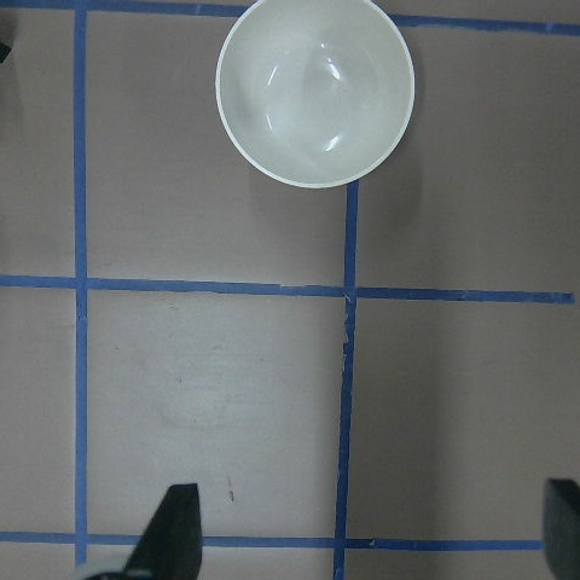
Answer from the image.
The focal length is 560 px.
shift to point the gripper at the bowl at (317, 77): left: 19 mm, up: 208 mm
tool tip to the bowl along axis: 350 mm
